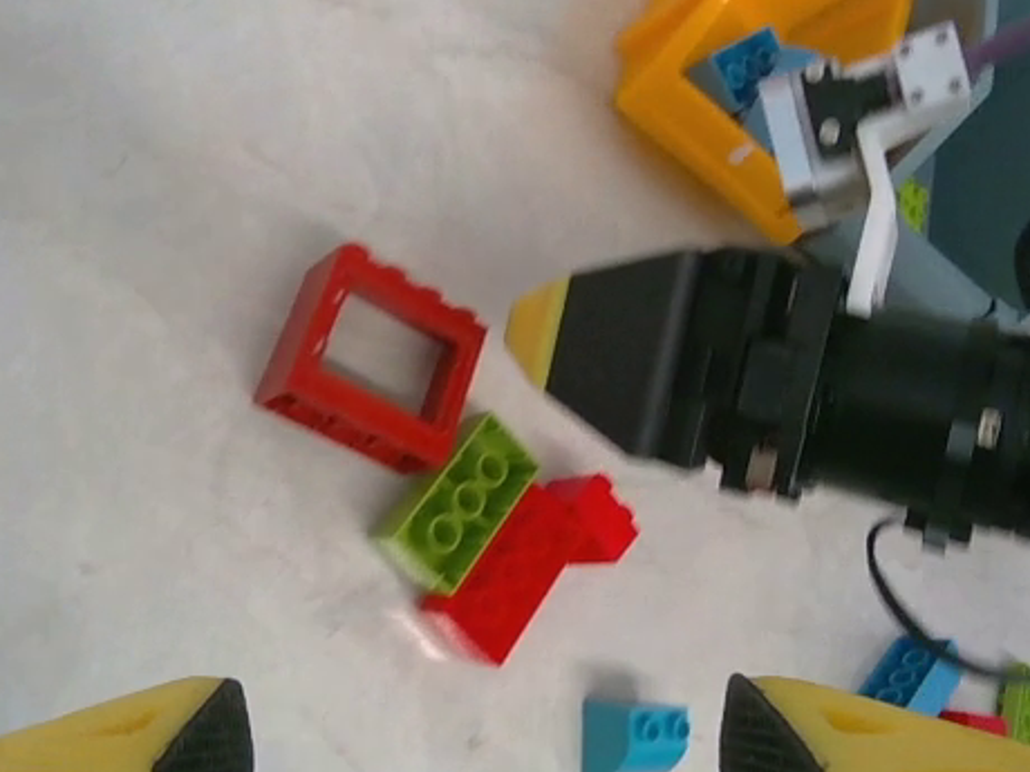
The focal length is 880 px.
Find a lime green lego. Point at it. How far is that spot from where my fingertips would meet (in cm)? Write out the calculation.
Where the fingertips would meet: at (487, 724), depth: about 9.3 cm
Lime green lego: at (439, 529), depth: about 32.0 cm
Ahead = object depth - fingertip depth = 32.0 - 9.3 = 22.7 cm
Right of the fingertips: about -1.5 cm
Down from the fingertips: about 1.5 cm
Distance = sqrt(ahead^2 + right^2 + down^2) = sqrt(22.7^2 + (-1.5)^2 + 1.5^2) = 22.8 cm
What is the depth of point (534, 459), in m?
0.344
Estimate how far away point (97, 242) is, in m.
0.288
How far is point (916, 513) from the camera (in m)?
0.242
